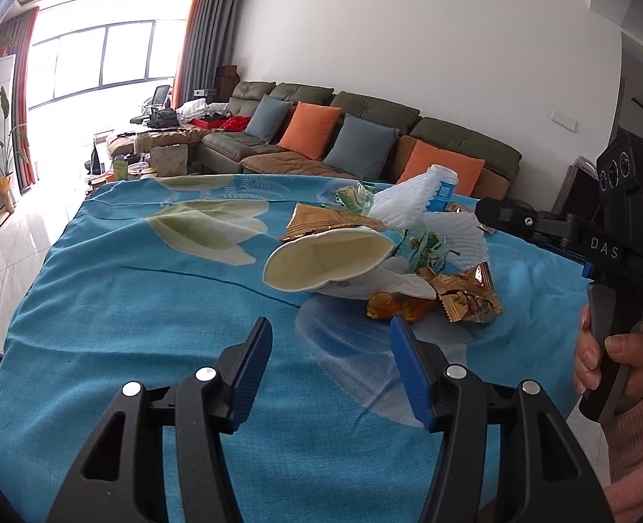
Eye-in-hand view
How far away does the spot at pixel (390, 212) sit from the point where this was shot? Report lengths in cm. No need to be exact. Close to 24cm.
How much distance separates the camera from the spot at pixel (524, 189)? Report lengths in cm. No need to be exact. Its depth is about 130cm.
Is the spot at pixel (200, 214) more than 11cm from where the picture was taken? yes
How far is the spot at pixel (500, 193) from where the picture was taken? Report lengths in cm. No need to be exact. I'd estimate 120cm.
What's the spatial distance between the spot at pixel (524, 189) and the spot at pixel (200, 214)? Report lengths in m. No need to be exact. Around 1.81m, point to point.
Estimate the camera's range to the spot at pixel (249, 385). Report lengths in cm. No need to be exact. The depth is 8cm.
